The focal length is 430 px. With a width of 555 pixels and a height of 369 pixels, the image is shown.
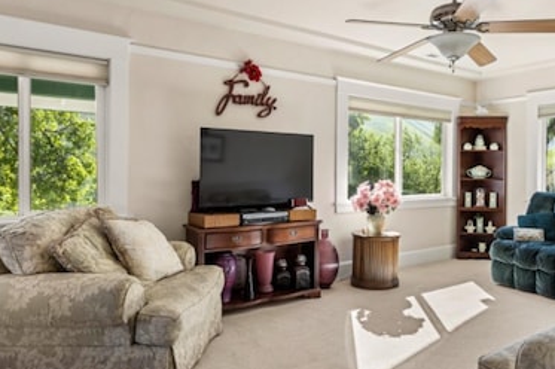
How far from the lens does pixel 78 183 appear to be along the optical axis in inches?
142

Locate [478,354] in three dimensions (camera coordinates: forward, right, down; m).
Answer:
(2.71, 1.33, 1.13)

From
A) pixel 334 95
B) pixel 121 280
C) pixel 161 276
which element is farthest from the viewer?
pixel 334 95

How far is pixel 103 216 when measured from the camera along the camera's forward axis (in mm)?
3072

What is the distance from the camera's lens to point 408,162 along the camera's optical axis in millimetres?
5293

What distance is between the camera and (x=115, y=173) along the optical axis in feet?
11.8

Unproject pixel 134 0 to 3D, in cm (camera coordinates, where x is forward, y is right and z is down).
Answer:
(354, -108, -144)

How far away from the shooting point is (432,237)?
536 centimetres

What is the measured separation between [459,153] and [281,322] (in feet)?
11.4

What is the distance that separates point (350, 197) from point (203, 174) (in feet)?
6.21

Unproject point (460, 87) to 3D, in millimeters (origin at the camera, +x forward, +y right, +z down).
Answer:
(5577, 2522, -1341)

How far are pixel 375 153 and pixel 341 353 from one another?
9.08ft

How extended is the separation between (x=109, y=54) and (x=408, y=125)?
3.41 metres

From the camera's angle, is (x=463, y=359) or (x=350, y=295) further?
(x=350, y=295)

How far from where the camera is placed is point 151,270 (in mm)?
2882

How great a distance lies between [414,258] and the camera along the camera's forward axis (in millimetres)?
5179

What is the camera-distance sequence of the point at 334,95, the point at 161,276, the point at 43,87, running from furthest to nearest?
the point at 334,95 > the point at 43,87 > the point at 161,276

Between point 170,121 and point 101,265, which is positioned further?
point 170,121

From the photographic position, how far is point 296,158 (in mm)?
4078

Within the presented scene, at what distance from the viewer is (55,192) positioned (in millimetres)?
3536

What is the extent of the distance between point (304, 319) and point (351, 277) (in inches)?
45.4

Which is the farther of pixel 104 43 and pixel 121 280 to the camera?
pixel 104 43

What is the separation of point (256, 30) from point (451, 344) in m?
3.14
